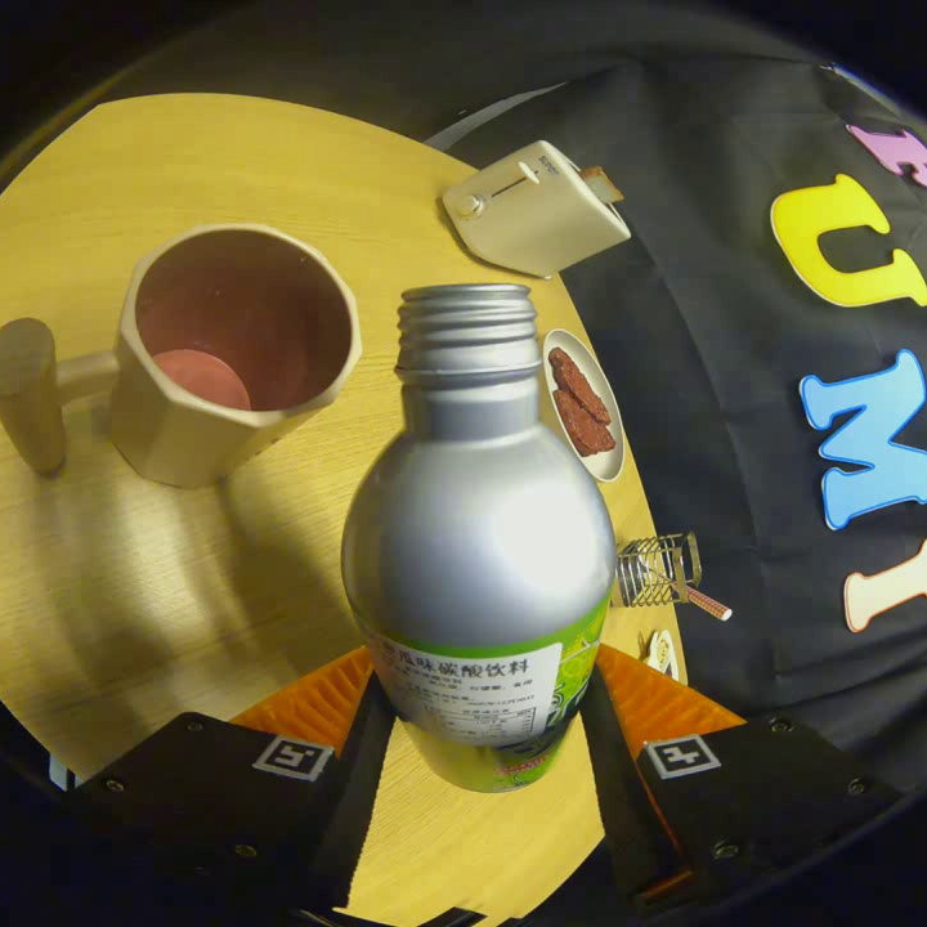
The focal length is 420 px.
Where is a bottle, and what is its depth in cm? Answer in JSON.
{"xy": [479, 541], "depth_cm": 7.2}
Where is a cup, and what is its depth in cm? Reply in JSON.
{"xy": [238, 354], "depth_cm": 18.4}
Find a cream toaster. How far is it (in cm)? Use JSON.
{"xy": [534, 206], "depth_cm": 34.4}
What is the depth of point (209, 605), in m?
0.164
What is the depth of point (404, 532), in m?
0.074
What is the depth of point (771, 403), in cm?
61.8
